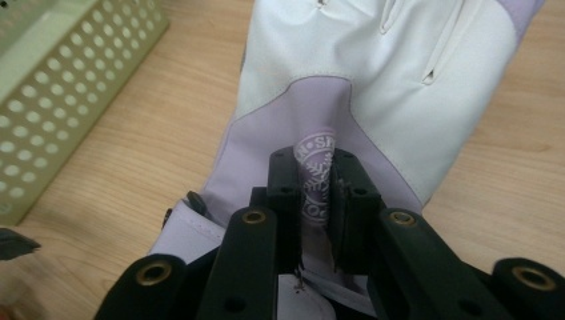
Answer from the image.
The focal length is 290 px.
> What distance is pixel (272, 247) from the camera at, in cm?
approximately 6 centimetres
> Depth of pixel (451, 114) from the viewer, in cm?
approximately 11 centimetres
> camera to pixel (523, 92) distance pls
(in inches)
approximately 10 inches
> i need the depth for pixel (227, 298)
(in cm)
approximately 5 centimetres
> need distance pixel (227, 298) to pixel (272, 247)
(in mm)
approximately 15 millimetres
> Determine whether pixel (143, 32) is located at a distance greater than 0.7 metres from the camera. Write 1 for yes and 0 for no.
0
